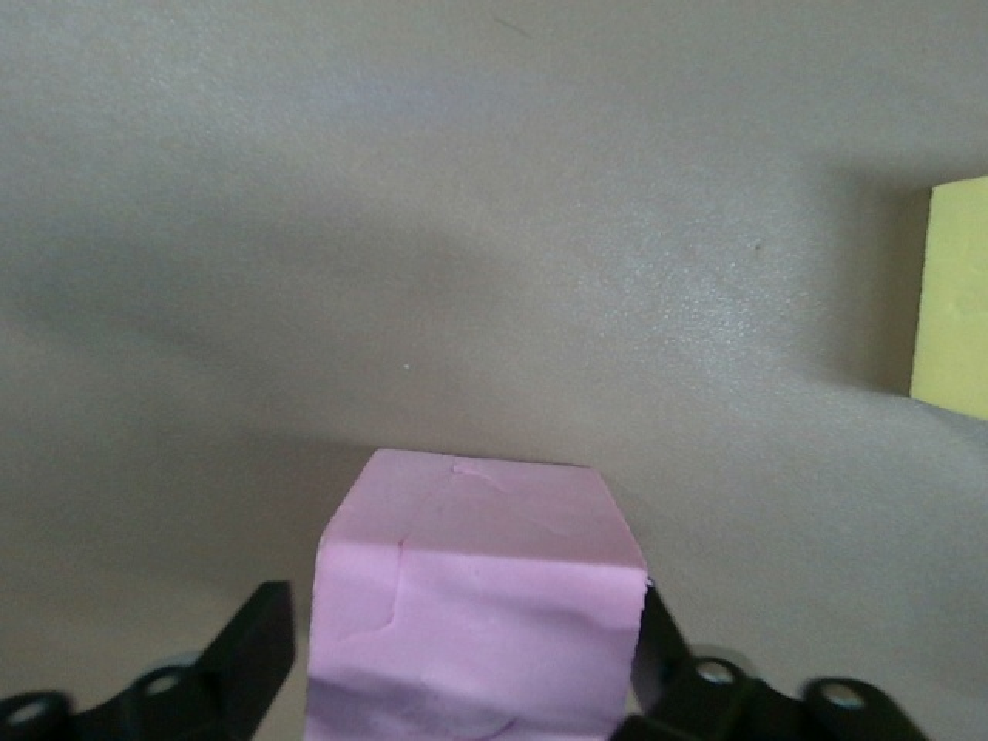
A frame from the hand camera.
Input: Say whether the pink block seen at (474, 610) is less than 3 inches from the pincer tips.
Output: Yes
